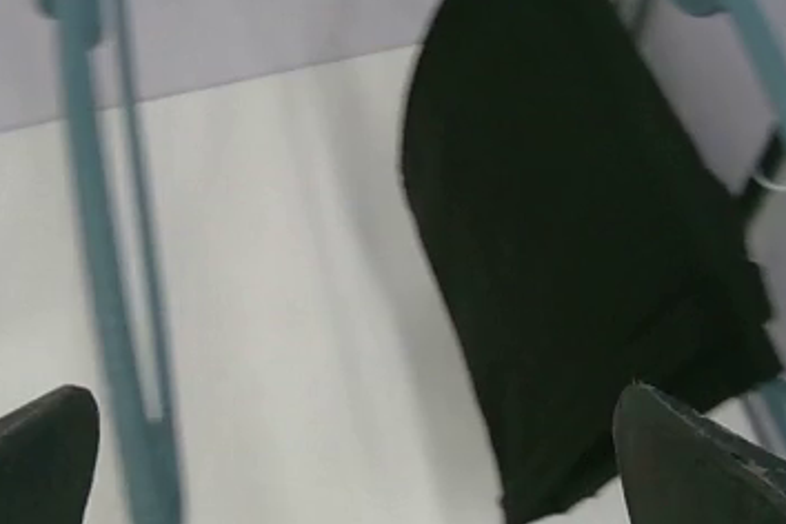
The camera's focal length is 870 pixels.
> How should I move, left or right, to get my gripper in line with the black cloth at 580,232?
right
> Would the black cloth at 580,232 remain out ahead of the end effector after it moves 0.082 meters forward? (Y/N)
Y
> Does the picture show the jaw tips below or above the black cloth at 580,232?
below
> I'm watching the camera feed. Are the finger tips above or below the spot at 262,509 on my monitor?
above
